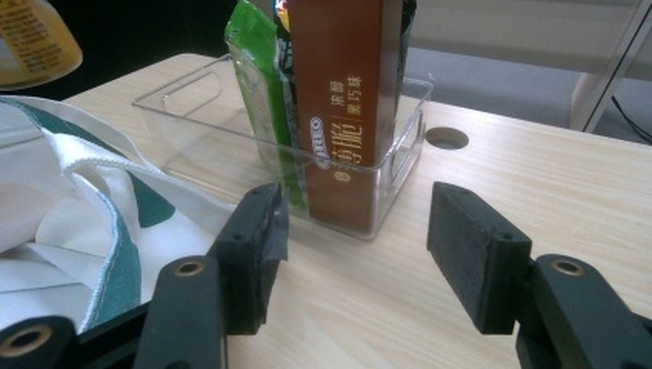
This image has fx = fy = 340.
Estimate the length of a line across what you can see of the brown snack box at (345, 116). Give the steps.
Actual size ≈ 6.4 cm
Opposite edges: (299, 116), (392, 116)
Apparent size = 392 − 299 = 93 px
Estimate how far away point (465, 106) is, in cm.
176.0
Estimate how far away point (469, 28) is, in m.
1.38
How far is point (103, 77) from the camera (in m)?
1.21
